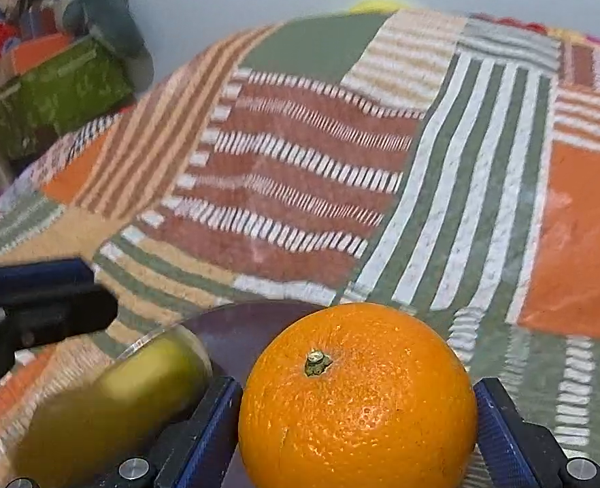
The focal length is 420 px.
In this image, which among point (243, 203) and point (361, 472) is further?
point (243, 203)

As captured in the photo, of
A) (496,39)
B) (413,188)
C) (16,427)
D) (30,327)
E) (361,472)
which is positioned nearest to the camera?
(361,472)

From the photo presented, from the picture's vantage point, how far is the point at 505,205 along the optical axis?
264 mm

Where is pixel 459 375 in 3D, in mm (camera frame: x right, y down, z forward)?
(40, 33, 97)

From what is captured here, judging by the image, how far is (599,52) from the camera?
0.35m

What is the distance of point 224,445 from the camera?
3.75 inches

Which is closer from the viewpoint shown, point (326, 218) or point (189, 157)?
point (326, 218)

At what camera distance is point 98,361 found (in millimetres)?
238

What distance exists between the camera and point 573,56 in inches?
13.90

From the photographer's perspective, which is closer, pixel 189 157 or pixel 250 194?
pixel 250 194

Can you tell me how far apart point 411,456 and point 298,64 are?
1.233ft

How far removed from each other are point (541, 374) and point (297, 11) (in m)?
1.22

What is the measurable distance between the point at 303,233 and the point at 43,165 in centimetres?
88.1

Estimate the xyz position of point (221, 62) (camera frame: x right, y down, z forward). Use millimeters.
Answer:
(-87, -192, 413)

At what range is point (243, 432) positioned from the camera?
0.322ft

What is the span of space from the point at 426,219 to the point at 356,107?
13.1 centimetres

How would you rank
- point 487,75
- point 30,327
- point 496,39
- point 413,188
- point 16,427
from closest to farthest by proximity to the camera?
point 30,327 < point 16,427 < point 413,188 < point 487,75 < point 496,39

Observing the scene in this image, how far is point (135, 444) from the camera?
163 mm

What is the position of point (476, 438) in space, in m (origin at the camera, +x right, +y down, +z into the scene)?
(0.045, 0.050, 0.094)

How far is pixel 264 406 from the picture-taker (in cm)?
9.7

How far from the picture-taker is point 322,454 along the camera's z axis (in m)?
0.09

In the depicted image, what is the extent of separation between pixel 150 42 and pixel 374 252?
1.46m

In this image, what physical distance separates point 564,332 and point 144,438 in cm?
22.1
